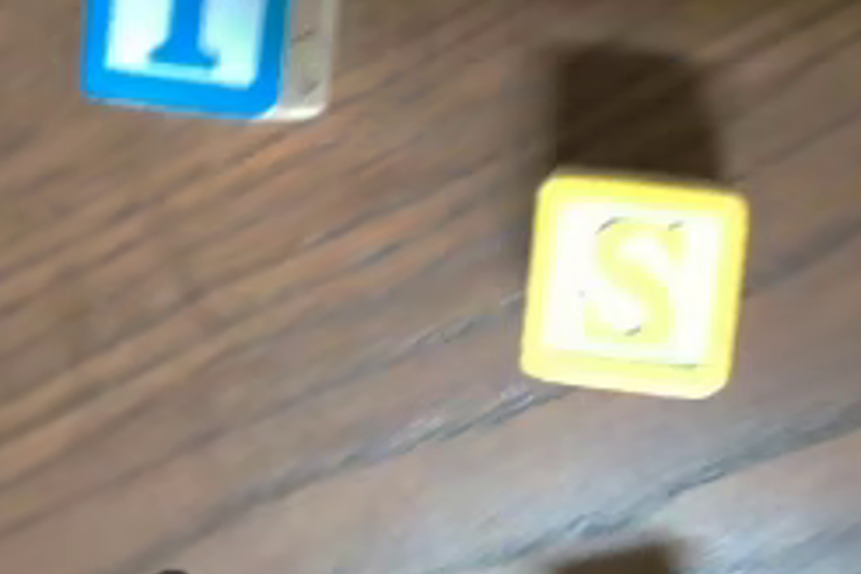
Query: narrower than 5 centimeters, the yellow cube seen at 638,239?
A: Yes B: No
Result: A
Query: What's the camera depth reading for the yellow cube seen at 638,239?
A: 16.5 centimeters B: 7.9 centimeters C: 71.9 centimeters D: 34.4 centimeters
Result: A
